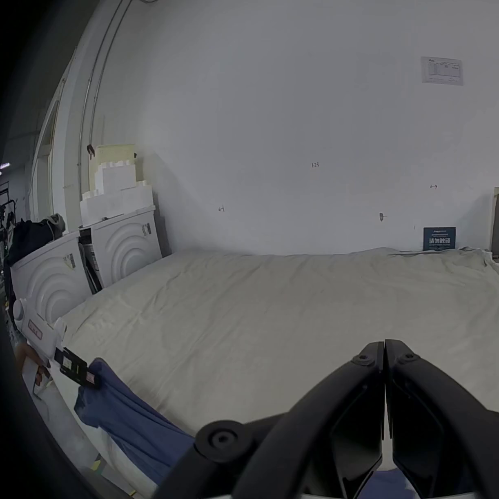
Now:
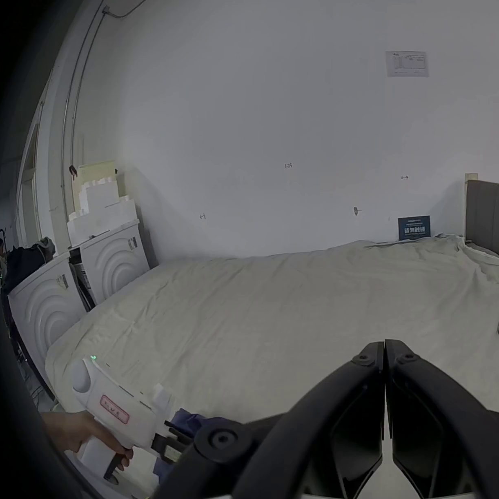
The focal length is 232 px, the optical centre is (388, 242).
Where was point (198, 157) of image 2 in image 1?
[221, 149]
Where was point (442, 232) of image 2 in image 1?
[466, 245]
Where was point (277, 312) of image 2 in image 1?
[297, 318]
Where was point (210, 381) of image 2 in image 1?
[220, 386]
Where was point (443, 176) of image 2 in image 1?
[472, 188]
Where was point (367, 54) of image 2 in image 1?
[402, 58]
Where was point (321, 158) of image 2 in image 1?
[350, 160]
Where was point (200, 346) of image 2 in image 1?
[211, 346]
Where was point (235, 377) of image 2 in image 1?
[249, 386]
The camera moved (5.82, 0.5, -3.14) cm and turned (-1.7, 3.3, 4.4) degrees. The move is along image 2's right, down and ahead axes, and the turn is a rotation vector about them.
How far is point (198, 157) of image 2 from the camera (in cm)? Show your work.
Same point in image 1: (221, 149)
Lens distortion: too large to triangulate
Depth ~ 102.7 cm
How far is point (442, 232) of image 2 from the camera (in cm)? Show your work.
Same point in image 1: (466, 245)
Lens distortion: small
Corrected for the turn = (466, 245) rotated by (1.7, -3.3, -4.4) degrees = (451, 233)
Disparity in x = 451 - 442 = 9 px, too small to triangulate
Depth ~ 130.4 cm
